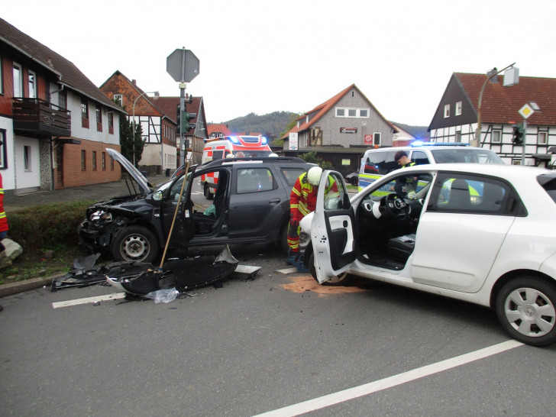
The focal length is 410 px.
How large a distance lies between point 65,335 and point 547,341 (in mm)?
4502

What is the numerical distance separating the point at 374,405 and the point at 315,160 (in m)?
34.3

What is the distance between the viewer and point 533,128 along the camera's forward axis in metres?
36.3

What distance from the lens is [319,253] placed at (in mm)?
4637

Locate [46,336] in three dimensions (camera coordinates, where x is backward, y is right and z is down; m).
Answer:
(-4.11, -2.30, 1.28)

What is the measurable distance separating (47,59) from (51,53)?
394 centimetres

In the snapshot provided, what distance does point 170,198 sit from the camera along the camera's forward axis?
22.3 feet

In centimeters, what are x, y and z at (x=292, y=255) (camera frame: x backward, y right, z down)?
(-673, 23, 77)

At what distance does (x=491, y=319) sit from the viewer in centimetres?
436

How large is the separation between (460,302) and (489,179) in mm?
1635

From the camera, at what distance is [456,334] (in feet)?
13.1

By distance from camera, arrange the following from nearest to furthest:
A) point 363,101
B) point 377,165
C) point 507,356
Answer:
1. point 507,356
2. point 377,165
3. point 363,101

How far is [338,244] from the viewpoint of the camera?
4.75 metres

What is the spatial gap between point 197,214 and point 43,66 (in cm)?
1764

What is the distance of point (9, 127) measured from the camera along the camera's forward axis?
18.6 metres

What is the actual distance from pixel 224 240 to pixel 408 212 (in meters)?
2.99

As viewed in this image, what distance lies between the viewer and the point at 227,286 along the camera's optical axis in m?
5.71

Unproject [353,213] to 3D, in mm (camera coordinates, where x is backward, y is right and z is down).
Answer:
(-5133, 946, 62)

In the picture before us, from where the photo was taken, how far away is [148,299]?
5176mm

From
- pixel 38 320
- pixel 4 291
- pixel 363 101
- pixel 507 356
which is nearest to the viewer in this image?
pixel 507 356

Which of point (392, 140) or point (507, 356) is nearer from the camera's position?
point (507, 356)

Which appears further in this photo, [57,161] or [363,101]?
[363,101]

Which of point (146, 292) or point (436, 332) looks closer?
point (436, 332)
